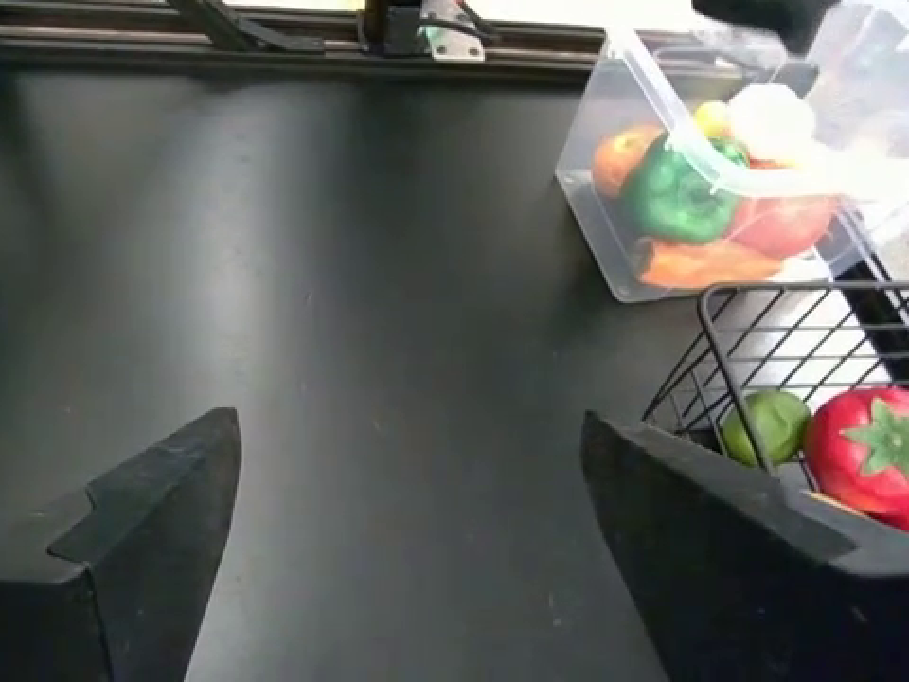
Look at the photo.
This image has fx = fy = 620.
Q1. If the little green pepper located at 680,211 should be pushed toward the red tomato located at 883,438, do the fingers go on its left or right side in the camera image?
A1. Left.

Q2. Suppose a calibration error shifted a marker from the little green pepper located at 680,211 to the red tomato located at 883,438. In which direction is the shift, left or right?
A2. Right.

Q3. In photo terms, if a rope tied to the green fruit located at 781,415 is pulled leftwards, does the green fruit located at 781,415 move away from the centre or toward the centre?
A3. Toward the centre.

